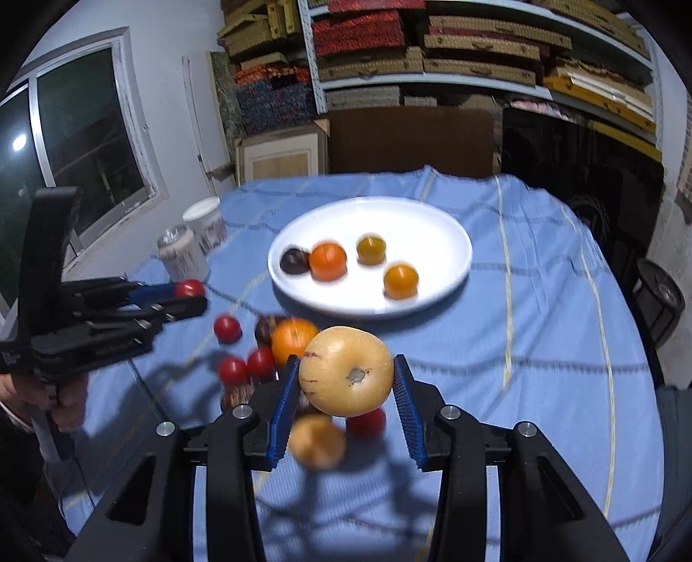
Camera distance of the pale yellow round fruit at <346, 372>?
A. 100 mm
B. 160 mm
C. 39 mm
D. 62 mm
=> A.
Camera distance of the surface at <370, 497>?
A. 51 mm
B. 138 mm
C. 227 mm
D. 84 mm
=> B.
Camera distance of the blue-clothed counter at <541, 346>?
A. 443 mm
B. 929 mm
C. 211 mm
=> C.
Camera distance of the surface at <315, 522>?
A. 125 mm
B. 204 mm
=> A.
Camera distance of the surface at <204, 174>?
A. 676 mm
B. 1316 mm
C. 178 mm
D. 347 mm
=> B.
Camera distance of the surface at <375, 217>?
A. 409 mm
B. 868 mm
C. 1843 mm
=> A.
